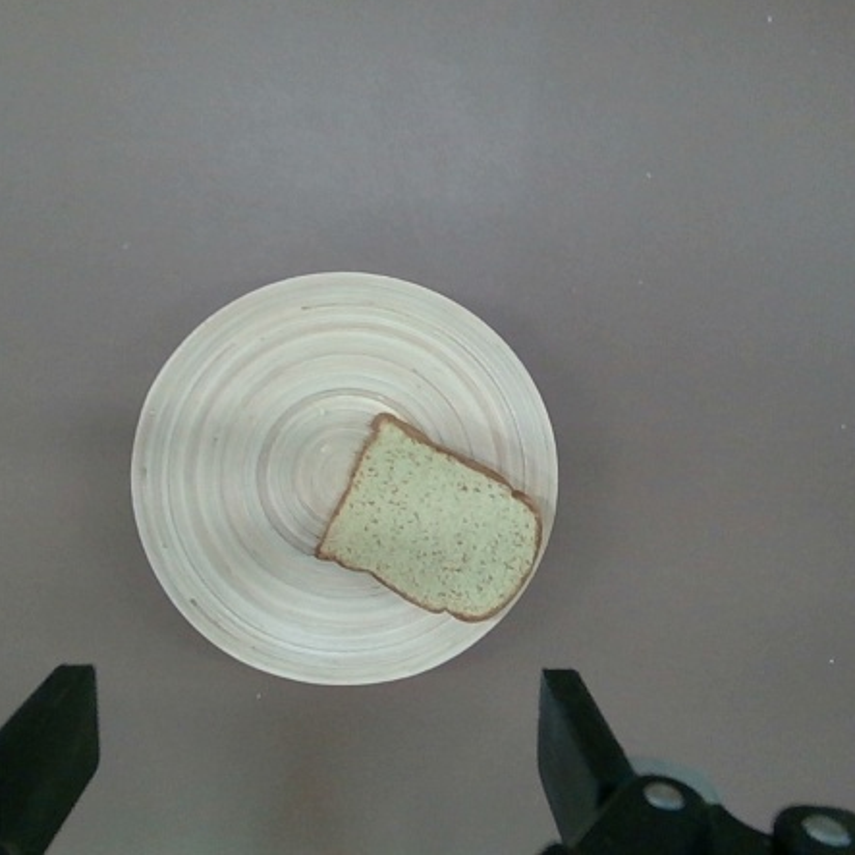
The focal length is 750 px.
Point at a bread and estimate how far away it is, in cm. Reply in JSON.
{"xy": [429, 522], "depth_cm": 52.8}
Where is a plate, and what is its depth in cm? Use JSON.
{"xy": [261, 406], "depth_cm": 53.6}
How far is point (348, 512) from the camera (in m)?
0.538
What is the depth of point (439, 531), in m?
0.527
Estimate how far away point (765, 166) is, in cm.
52.5
